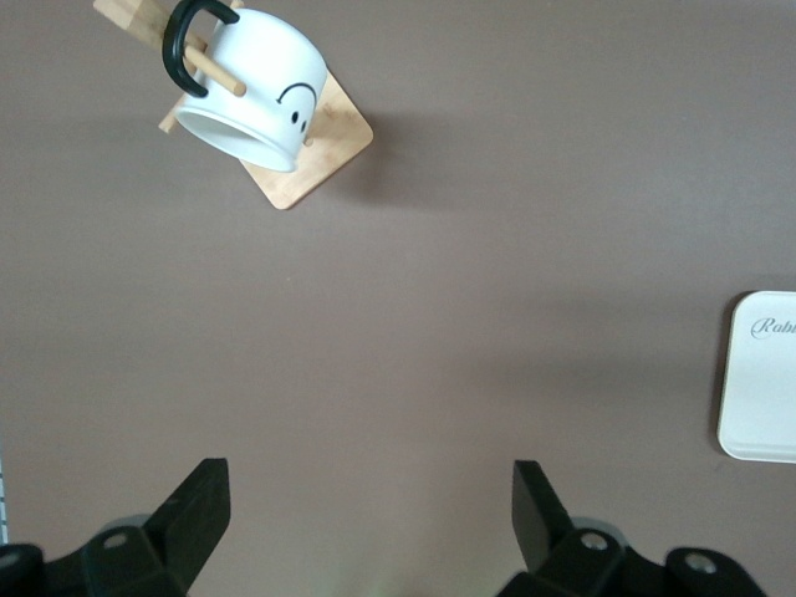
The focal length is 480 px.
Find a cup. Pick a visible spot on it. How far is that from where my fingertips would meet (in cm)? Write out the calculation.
Where the fingertips would meet: pixel (371, 486), depth ≈ 16.4 cm
Cup: pixel (261, 127), depth ≈ 34.4 cm
Ahead = object depth - fingertip depth = 34.4 - 16.4 = 18.0 cm
Right of the fingertips ≈ -9.0 cm
Down from the fingertips ≈ -18.9 cm
Straight-line distance = √(ahead² + right² + down²) = √(18.0² + (-9.0)² + (-18.9)²) = 27.6 cm
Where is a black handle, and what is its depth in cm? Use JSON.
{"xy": [175, 34], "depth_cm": 30.5}
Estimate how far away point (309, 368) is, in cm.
66.4
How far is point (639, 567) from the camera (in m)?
0.103
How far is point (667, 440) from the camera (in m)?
0.635
